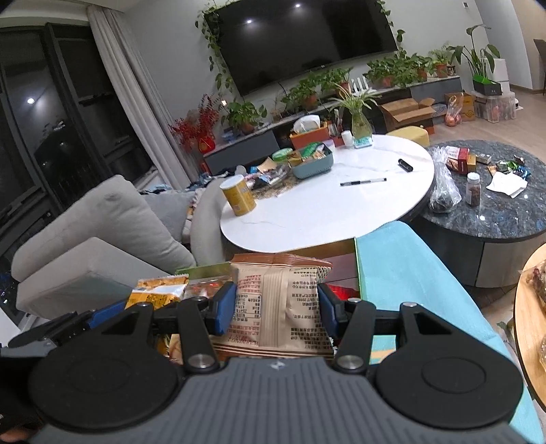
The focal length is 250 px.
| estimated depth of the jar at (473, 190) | 498 millimeters. |
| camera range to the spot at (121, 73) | 1500 millimeters. |
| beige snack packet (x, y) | (280, 301) |
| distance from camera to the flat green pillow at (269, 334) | No flat green pillow in view. |
